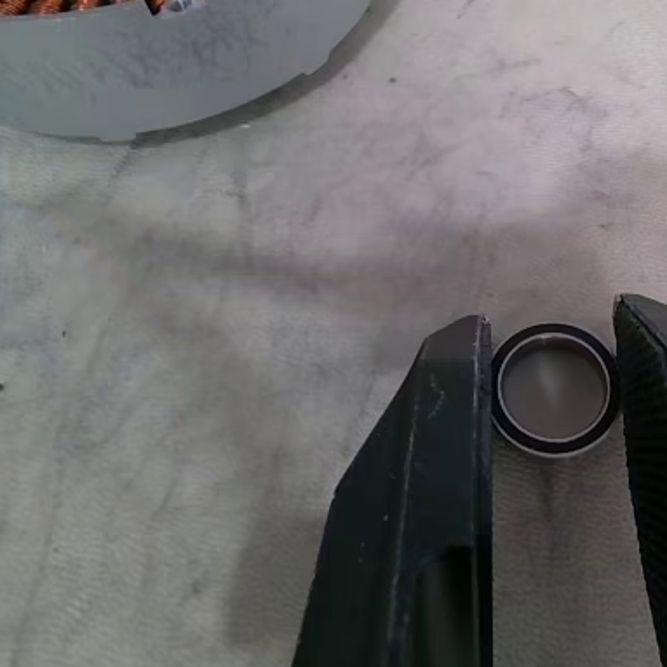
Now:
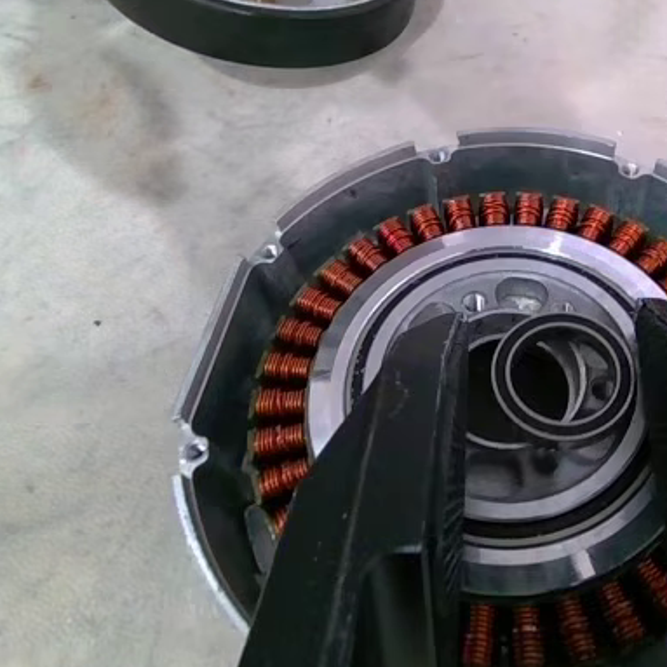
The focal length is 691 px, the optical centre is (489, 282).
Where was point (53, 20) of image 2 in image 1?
out of view
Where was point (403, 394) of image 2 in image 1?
on the gripper
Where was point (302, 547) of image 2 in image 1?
on the gripper
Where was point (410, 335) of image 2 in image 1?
on the gripper
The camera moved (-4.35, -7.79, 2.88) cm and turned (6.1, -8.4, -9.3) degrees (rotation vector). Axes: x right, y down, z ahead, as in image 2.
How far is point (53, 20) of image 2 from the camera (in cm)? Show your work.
In image 1: out of view, so can't triangulate
Depth by eye ≈ 19.1 cm
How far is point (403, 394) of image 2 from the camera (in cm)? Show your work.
In image 1: it moves with the camera, so can't triangulate
Depth by eye ≈ 7.3 cm
